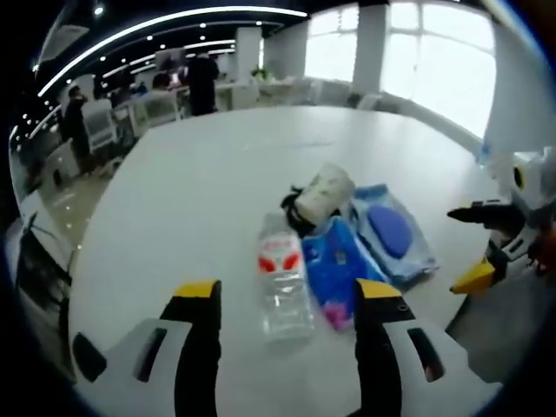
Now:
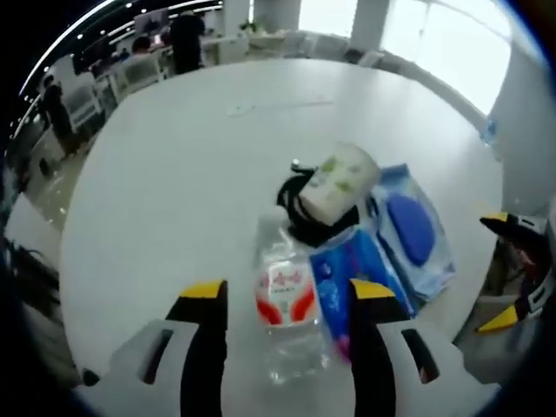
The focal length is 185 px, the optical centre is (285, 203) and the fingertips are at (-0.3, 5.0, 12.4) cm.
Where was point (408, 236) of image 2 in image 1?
[387, 236]
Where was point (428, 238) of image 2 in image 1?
[406, 238]
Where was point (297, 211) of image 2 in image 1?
[294, 216]
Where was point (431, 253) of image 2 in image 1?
[409, 249]
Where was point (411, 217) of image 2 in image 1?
[389, 222]
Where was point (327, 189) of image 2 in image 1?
[313, 195]
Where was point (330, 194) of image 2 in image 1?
[315, 197]
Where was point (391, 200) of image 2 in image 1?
[371, 210]
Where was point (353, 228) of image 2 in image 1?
[331, 219]
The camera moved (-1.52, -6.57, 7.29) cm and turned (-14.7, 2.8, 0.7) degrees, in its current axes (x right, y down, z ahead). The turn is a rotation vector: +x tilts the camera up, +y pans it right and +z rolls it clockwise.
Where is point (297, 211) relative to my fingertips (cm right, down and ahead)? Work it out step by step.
Same point in image 1: (294, 216)
Lens distortion: small
Without the rotation = (294, 216) rotated by (14.7, -2.8, -0.7) degrees = (285, 168)
Parallax in y = 168 - 211 = -43 px
Pixels from centre = 168 - 203 = -35 px
Depth = (focal length * move down - pixels from centre * move ahead) / parallax = (185 * (-6.57) - (-35) * 7.29) / (-43) = (-1215.45 - (-255.15)) / (-43) = -960.3 / (-43) = 22.3 cm
Right of the camera = (x - centre x) * depth / focal length = (297 - 285) * 22.3 / 185 = 1.4 cm
Down from the camera = (y - centre y) * depth / focal length = (211 - 203) * 22.3 / 185 = 1.0 cm
Offset = (right, down, depth) - fingertips = (1.4, 1.0, 22.3) - (-0.3, 5.0, 12.4) = (1.7, -4.0, 9.9) cm
Is that point where the fingertips would close? no
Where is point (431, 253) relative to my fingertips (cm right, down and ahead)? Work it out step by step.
Same point in image 1: (409, 249)
Lens distortion: too large to triangulate
Estimated depth ≈ 19.9 cm
Right of the camera ≈ 21.1 cm
Down from the camera ≈ 7.2 cm
Offset = (right, down, depth) - fingertips = (21.1, 7.2, 19.9) - (-0.3, 5.0, 12.4) = (21.4, 2.2, 7.5) cm
Is that point where the fingertips would close? no
